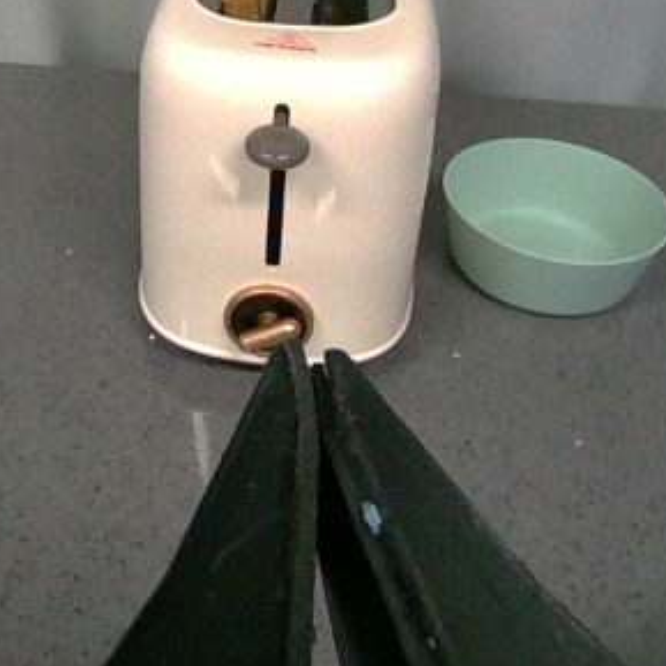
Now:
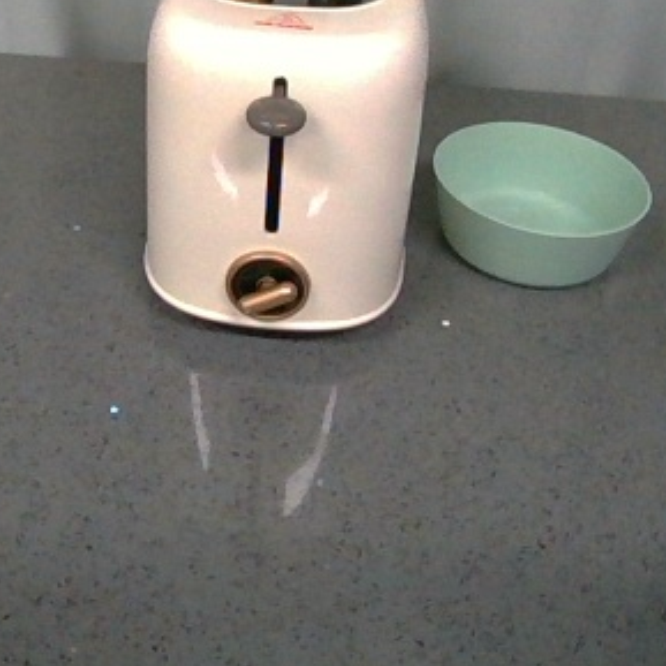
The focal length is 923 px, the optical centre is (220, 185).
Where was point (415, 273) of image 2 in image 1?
[424, 300]
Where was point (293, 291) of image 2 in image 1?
[297, 328]
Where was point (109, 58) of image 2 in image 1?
[105, 66]
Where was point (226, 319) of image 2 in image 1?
[226, 355]
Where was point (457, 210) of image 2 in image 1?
[468, 235]
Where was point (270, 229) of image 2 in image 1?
[272, 262]
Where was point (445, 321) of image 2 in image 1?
[457, 353]
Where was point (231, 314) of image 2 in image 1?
[231, 350]
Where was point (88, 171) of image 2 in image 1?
[82, 189]
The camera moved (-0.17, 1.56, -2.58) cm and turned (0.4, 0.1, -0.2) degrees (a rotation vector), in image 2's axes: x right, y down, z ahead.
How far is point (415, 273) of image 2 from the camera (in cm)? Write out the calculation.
Same point in image 1: (424, 300)
Lens distortion: small
With the camera's turn undone = (424, 300) rotated by (-0.4, -0.1, 0.2) degrees = (422, 307)
Parallax in y = 307 - 273 = 34 px
Pixels from centre = 307 - 185 = 122 px
Depth = (focal length · move down - pixels from centre · move ahead) / parallax = (923 · 1.56 - 122 · (-2.58)) / 34 = (1439.88 - (-314.76)) / 34 = 1754.64 / 34 = 51.6 cm
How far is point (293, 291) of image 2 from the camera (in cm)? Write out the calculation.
Same point in image 1: (297, 328)
Lens distortion: small
With the camera's turn undone = (297, 328) rotated by (-0.4, -0.1, 0.2) degrees = (295, 335)
Parallax in y = 335 - 291 = 44 px
Pixels from centre = 335 - 185 = 150 px
Depth = (focal length · move down - pixels from centre · move ahead) / parallax = (923 · 1.56 - 150 · (-2.58)) / 44 = (1439.88 - (-387)) / 44 = 1826.88 / 44 = 41.5 cm
